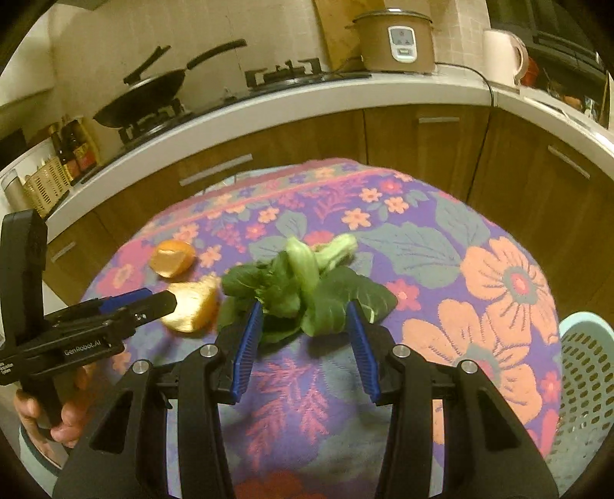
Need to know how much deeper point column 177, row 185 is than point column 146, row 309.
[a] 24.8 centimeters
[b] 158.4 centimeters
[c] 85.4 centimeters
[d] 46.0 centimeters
a
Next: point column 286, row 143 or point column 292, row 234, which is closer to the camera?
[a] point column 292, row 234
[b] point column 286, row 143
a
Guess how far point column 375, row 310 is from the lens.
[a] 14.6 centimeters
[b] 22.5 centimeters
a
